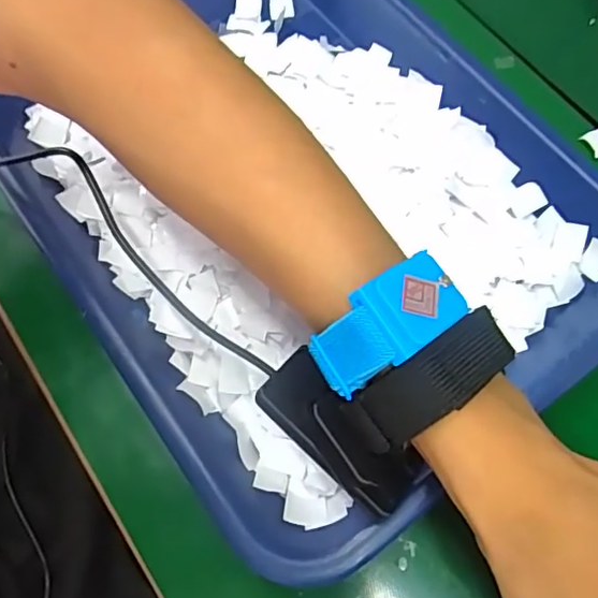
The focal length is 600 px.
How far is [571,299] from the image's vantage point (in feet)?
1.02

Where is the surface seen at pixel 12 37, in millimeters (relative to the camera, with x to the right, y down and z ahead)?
(-99, -91, 209)

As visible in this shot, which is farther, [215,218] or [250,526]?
[250,526]

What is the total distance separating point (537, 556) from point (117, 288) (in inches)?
8.92

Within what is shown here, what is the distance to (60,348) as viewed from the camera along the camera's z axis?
32.0cm

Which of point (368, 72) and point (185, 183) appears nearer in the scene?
point (185, 183)

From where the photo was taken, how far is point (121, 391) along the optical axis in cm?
30.5

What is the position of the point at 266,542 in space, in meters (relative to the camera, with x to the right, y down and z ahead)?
(-0.014, 0.104, 0.258)

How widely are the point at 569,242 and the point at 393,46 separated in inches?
6.24

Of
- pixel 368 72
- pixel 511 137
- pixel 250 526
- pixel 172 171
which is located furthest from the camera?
pixel 368 72

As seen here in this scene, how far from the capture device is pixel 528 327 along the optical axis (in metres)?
0.30

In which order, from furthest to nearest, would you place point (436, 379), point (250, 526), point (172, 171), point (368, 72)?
1. point (368, 72)
2. point (250, 526)
3. point (172, 171)
4. point (436, 379)

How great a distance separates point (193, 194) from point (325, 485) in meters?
0.15

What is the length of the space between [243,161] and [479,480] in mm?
130

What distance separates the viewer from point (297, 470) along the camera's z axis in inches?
11.10

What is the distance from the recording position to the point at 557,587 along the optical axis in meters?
0.17

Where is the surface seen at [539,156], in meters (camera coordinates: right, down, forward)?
(0.131, -0.078, 0.318)

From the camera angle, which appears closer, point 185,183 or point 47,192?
point 185,183

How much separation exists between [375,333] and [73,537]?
0.24 metres

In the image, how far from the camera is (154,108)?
0.20 meters

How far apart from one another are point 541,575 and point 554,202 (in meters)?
0.21

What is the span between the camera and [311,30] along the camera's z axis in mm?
377

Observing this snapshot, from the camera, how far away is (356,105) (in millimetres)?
356
